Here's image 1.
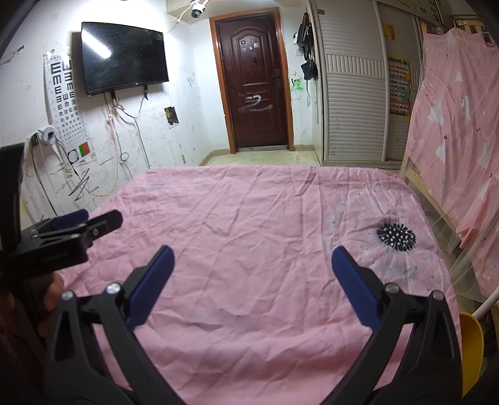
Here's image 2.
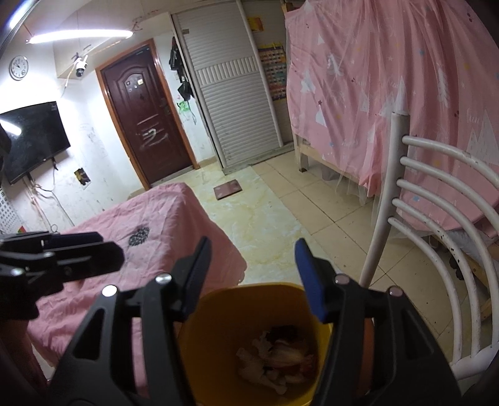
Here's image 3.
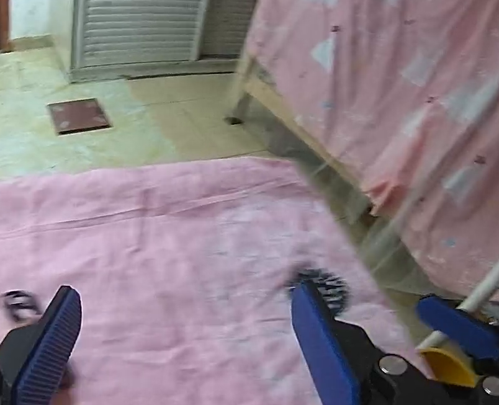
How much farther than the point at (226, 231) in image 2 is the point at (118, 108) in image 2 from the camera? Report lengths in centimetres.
about 56.2 cm

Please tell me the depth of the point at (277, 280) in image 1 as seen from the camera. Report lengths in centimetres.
about 16.0 cm

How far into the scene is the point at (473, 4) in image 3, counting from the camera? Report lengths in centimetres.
about 97.5 cm

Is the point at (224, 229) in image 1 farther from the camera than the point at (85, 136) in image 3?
no

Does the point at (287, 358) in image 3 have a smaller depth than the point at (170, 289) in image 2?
no

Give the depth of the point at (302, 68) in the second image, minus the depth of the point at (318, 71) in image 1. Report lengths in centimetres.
-28.2 cm

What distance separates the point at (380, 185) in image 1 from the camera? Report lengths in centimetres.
about 25.6 cm

